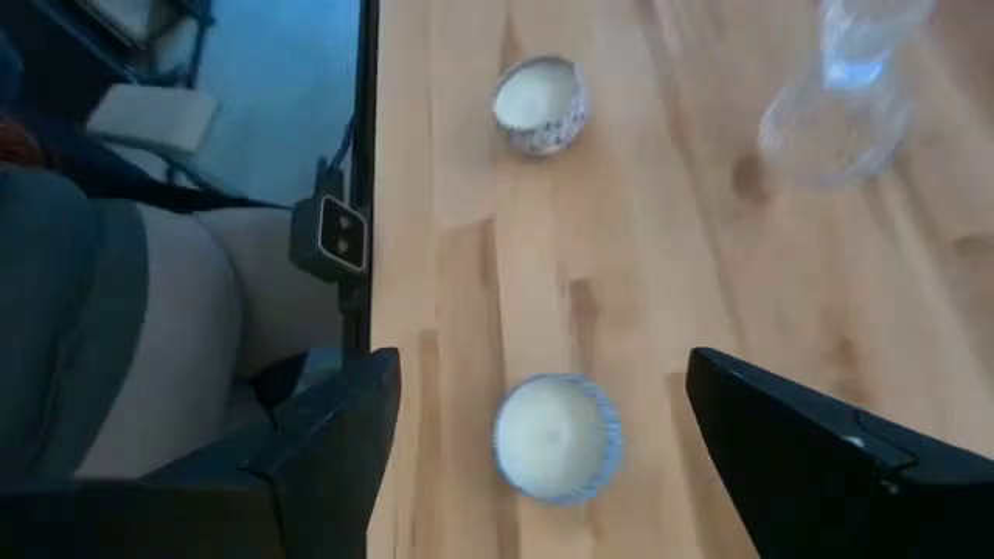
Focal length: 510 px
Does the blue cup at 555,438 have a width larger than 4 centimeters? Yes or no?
yes
